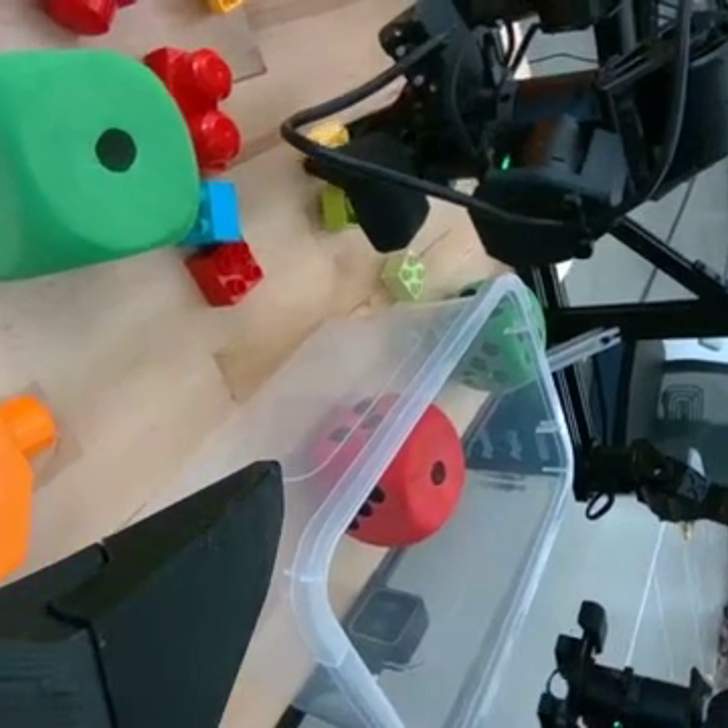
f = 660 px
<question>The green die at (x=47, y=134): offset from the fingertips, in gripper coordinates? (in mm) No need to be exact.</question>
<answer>154 mm left, 55 mm up and 150 mm forward</answer>
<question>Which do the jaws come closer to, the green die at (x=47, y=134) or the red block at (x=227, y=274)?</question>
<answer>The green die</answer>
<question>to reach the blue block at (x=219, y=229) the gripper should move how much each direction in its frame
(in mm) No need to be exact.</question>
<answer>135 mm left, 6 mm up and 264 mm forward</answer>
